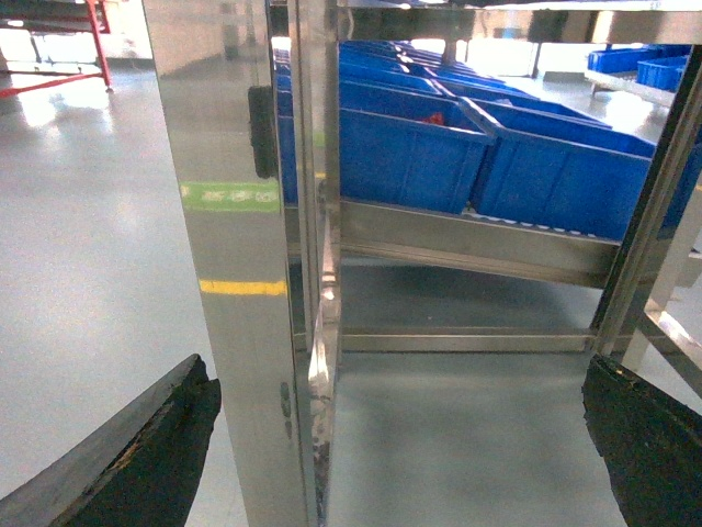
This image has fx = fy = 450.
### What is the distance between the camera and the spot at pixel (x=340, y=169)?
Relative to the camera, the spot at pixel (x=340, y=169) sits at a depth of 825 millimetres.

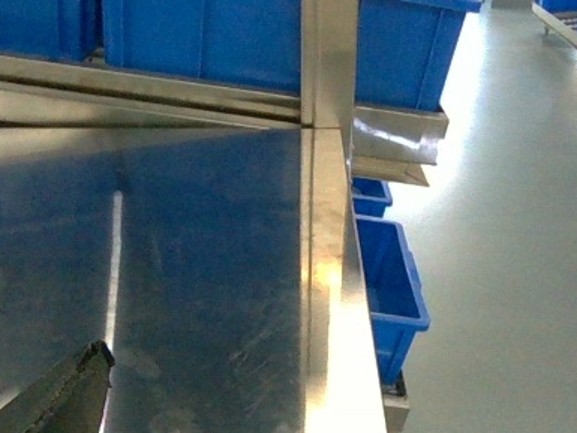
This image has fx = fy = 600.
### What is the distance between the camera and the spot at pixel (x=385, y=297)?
Relative to the camera, the spot at pixel (x=385, y=297) sits at a depth of 1264 millimetres.

